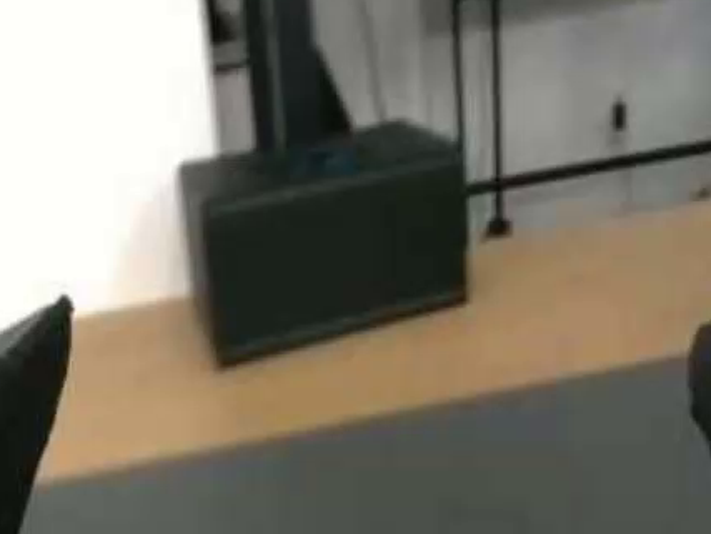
the spot at x=616, y=178 depth estimate:
309.1 cm
z offset the spot at x=545, y=89 from the spot at x=358, y=163:
244.2 cm
the spot at x=5, y=177 depth estimate:
66.2 cm
the spot at x=395, y=62 range from camera:
291.1 cm
viewer distance to the spot at x=312, y=306:
57.9 cm
the spot at x=656, y=478 camera distance:
42.2 cm
